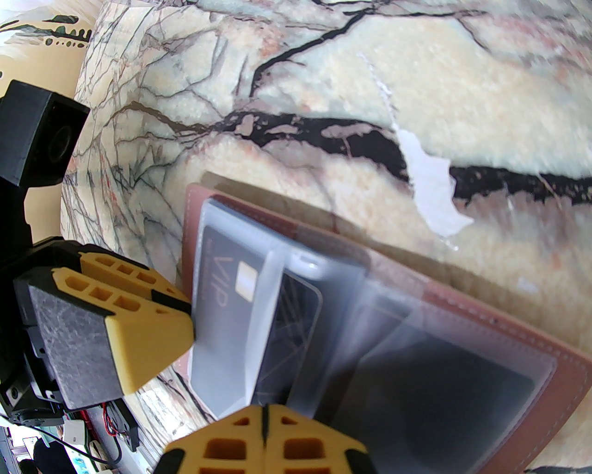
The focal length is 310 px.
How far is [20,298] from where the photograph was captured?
9.0cm

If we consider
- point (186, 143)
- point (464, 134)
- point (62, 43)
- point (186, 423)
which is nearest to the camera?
point (464, 134)

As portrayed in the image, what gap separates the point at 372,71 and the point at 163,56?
0.141 metres

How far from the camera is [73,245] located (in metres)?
0.143

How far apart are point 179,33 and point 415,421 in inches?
8.25

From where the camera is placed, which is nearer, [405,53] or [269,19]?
[405,53]

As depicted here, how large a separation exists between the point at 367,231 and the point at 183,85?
120 mm

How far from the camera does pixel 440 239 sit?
2.70 inches

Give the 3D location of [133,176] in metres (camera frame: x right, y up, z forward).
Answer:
(-0.087, 0.041, 0.188)

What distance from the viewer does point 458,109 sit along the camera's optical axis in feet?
0.201

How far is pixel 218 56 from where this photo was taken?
0.122 meters

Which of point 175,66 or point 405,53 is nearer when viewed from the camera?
point 405,53

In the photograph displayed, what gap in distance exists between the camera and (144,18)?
0.604 feet

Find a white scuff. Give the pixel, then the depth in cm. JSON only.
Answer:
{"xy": [434, 194], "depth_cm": 6.9}

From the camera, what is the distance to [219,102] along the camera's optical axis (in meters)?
0.123

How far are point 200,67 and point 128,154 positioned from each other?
9.3cm

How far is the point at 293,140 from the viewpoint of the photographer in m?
0.098

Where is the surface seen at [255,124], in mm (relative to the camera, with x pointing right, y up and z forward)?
(-4, 42, 109)
